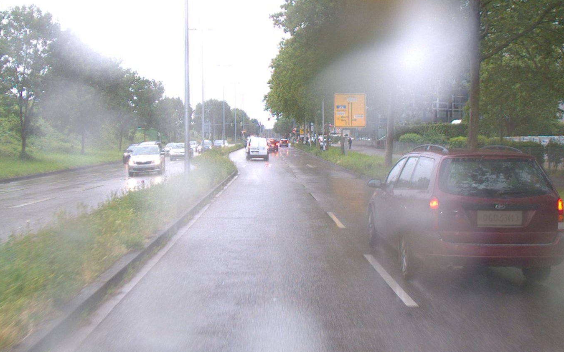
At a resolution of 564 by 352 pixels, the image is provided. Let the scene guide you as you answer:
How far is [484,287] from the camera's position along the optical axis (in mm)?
6601

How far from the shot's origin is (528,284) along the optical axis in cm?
647

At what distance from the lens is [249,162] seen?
5543cm

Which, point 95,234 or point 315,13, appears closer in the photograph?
point 95,234

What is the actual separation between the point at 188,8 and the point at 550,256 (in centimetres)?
1622

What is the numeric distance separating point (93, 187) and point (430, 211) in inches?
733

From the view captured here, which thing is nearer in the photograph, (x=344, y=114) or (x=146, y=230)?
(x=146, y=230)

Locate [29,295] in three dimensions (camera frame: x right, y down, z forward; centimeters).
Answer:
(-201, 90, 542)

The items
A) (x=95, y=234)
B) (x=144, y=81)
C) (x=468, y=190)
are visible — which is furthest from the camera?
(x=144, y=81)

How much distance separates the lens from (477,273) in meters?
6.83

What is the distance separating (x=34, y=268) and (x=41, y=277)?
0.30 ft

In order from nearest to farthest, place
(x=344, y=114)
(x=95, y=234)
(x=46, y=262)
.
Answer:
(x=46, y=262)
(x=95, y=234)
(x=344, y=114)

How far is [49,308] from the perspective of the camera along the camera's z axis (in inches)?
217

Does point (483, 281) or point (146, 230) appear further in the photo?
point (146, 230)

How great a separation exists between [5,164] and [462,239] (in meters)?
37.8

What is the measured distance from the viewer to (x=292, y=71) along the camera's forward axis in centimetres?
6275

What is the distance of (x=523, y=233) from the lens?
6586 mm

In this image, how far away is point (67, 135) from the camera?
71.7m

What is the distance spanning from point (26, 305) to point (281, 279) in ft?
10.7

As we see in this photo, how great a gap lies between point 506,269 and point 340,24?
28539 millimetres

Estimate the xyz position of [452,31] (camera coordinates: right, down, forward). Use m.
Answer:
(5.54, -4.51, 21.75)

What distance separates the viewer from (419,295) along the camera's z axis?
265 inches

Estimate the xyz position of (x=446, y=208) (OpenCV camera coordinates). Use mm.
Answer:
(1617, 308, 6636)
